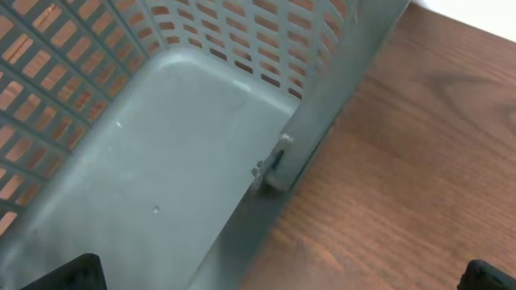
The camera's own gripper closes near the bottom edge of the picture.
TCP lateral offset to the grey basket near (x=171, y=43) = left by 5 inches
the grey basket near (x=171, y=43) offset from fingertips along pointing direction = 15 inches
